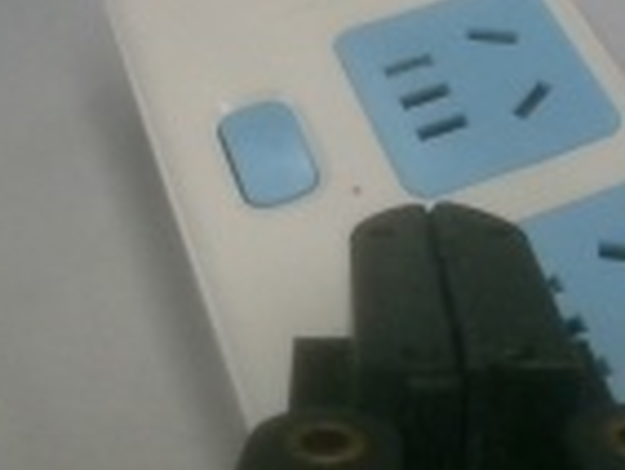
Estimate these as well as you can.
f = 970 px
Not the pixel distance, the real one: how far is the spot at pixel (152, 170) from the spot at pixel (68, 450)?
[A] 2 in
[B] 3 in
[A] 2 in

Depth of the spot at pixel (303, 64) from the viewer?
[A] 2 in
[B] 10 in
[C] 6 in
[D] 3 in
[C] 6 in

Now find how far the spot at pixel (206, 436) is from the spot at pixel (68, 68).
[A] 3 in
[B] 2 in
[A] 3 in

